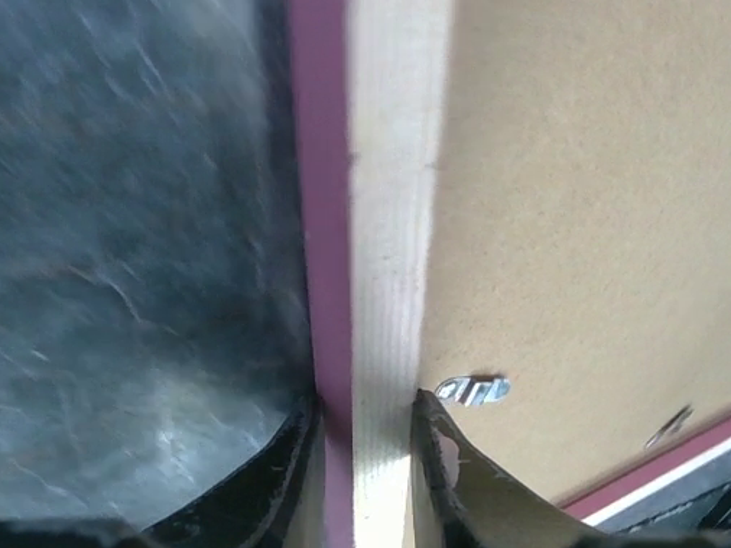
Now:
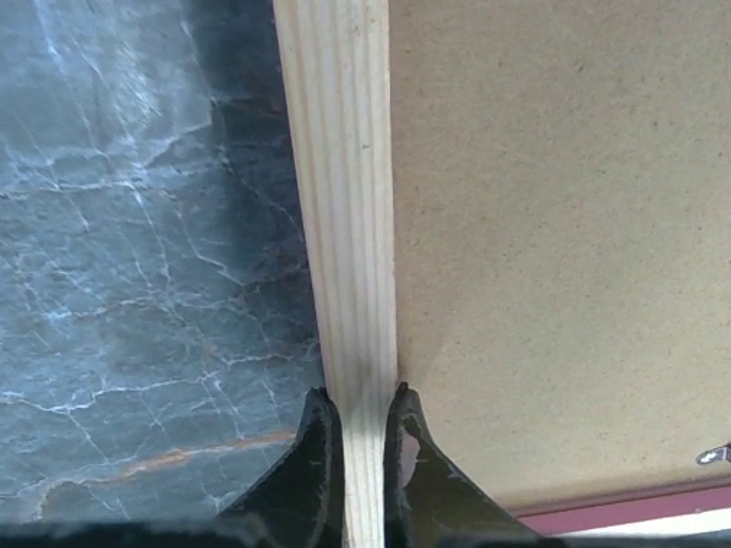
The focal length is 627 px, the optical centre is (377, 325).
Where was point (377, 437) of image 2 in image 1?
moved
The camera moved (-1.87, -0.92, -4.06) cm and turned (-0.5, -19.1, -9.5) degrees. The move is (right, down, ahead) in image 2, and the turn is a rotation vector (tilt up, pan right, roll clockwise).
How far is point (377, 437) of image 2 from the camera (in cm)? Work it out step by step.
Same point in image 1: it moved, so can't triangulate
Depth ≈ 11.0 cm
